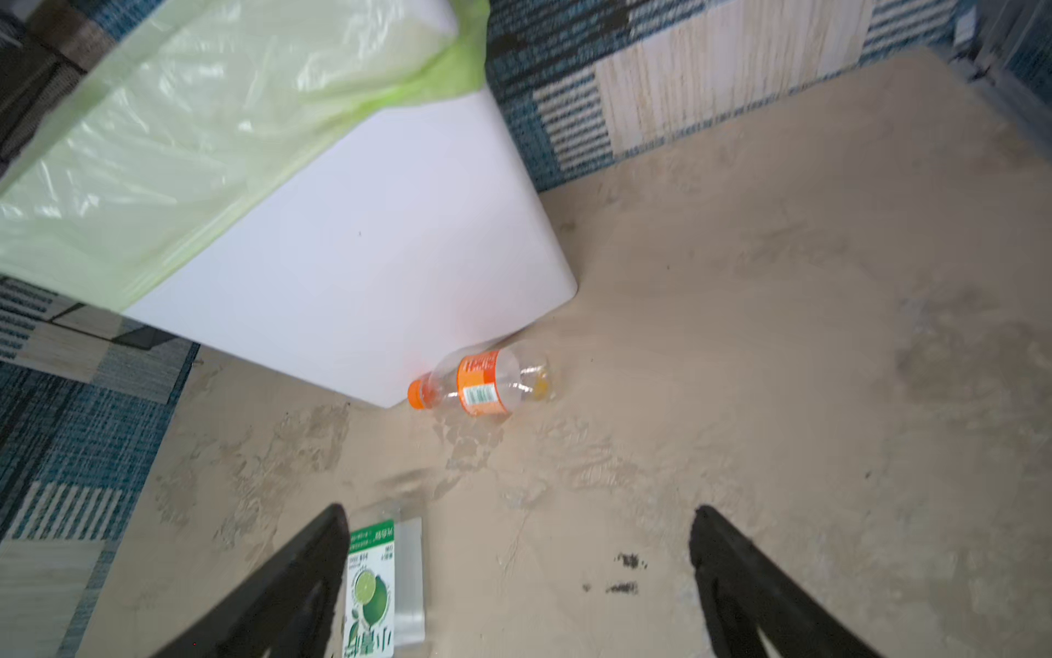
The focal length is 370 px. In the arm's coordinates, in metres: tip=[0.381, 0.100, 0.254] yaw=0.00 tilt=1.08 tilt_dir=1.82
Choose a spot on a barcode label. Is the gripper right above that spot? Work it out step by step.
Barcode label: pixel (476, 393)
Spot straight below the gripper: (649, 558)
Error right in the image ~ -0.121 m
Error up in the image ~ 0.121 m
Image right, in the arm's axes = (cos(yaw), sin(yaw)) = (cos(0.00), sin(0.00)) = (1.000, 0.000)
Image up, in the arm's axes = (-sin(yaw), cos(yaw)) = (0.000, 1.000)
Move = error right * image right + error up * image up = -0.121 * (1.000, 0.000) + 0.121 * (0.000, 1.000) = (-0.121, 0.121) m
Goal = tip + move = (0.381, 0.100) + (-0.121, 0.121) = (0.260, 0.221) m
Length of the move = sqrt((-0.121)**2 + 0.121**2) = 0.171 m
Lined up (within 0.02 m)? 0.171 >= 0.02, so no
